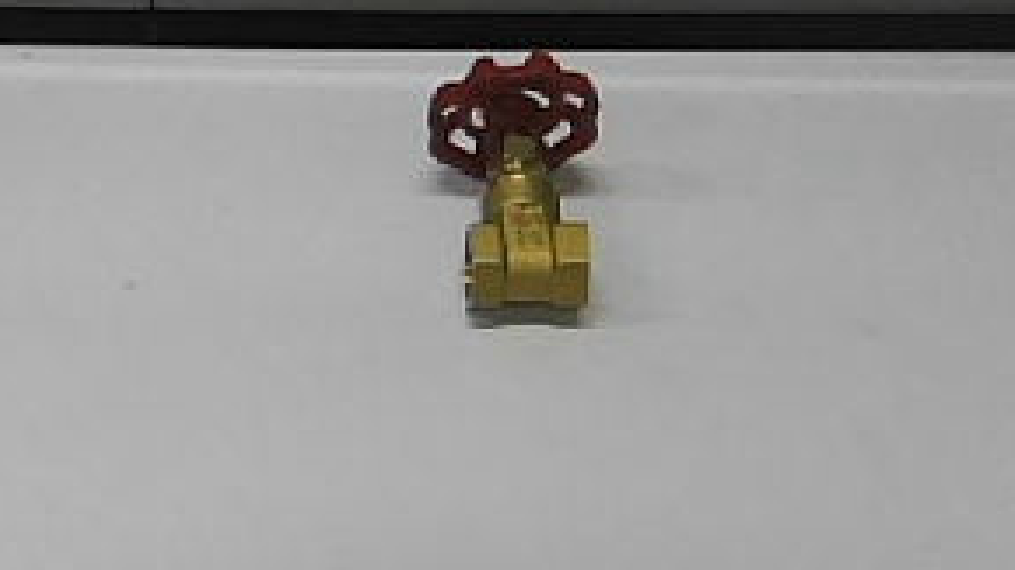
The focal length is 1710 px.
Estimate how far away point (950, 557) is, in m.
0.436
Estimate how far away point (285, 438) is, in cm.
45.8
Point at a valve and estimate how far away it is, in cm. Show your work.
Pixel: (512, 124)
Edges: (511, 65), (520, 313)
Span in pixels = √((520 − 511)² + (313 − 65)²) = 248 px
Actual span ≈ 7.1 cm
Distance from the camera = focal length × actual span ÷ span in pixels = 1710 × 7.1 ÷ 248 = 49.0 cm
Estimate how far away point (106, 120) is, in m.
0.543
